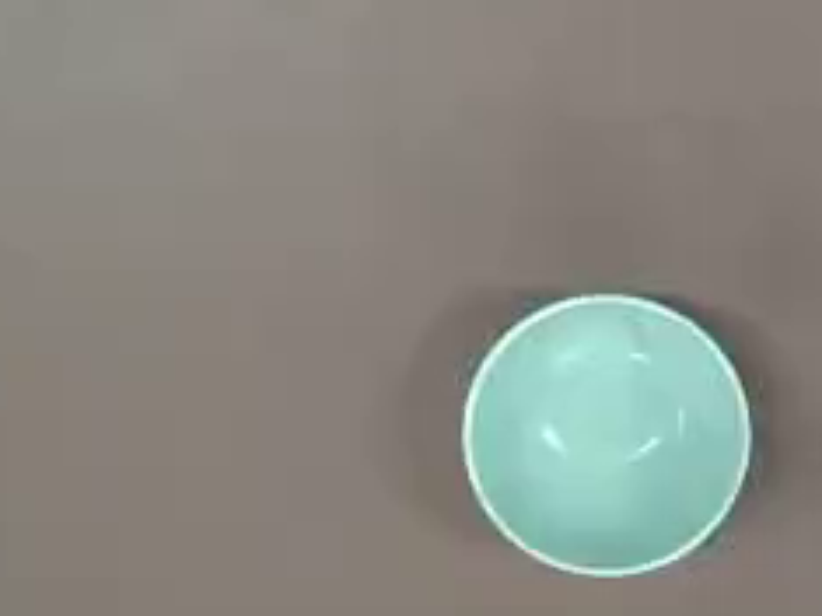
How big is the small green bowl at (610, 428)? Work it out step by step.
Actual span ≈ 12.8 cm
Opposite edges: (463, 435), (753, 435)
Span in pixels = 753 - 463 = 290 px
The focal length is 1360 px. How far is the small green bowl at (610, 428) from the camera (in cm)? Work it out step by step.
Distance from the camera = focal length · actual span / span in pixels = 1360 · 12.8 / 290 = 60.0 cm
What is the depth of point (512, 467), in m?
0.61
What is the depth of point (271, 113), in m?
0.61
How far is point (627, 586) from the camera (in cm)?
63.3
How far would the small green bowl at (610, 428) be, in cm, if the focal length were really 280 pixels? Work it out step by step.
Distance from the camera = focal length · actual span / span in pixels = 280 · 12.8 / 290 = 12.4 cm
